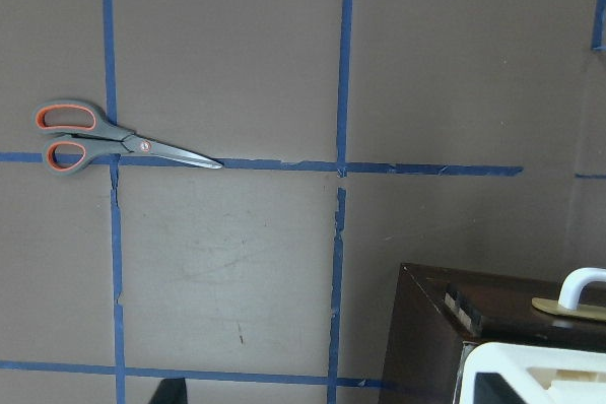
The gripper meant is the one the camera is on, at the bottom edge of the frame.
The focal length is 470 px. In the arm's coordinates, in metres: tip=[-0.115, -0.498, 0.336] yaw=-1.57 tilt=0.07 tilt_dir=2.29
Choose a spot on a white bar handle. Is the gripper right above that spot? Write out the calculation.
White bar handle: at (583, 276)
Going straight down, the gripper lands at: (319, 225)
Offset right in the image ≈ 0.185 m
Offset up in the image ≈ -0.011 m
Image right, in the arm's axes = (cos(yaw), sin(yaw)) = (cos(-1.57), sin(-1.57)) = (0.001, -1.000)
Image up, in the arm's axes = (-sin(yaw), cos(yaw)) = (1.000, 0.001)
Move = offset right × image right + offset up × image up = 0.185 × (0.001, -1.000) + (-0.011) × (1.000, 0.001) = (-0.011, -0.185) m
New position = tip + move = (-0.115, -0.498) + (-0.011, -0.185) = (-0.126, -0.683) m
Length of the move = √((-0.011)² + (-0.185)²) = 0.185 m
Lined up (within 0.02 m)? 0.185 ≥ 0.02, so no
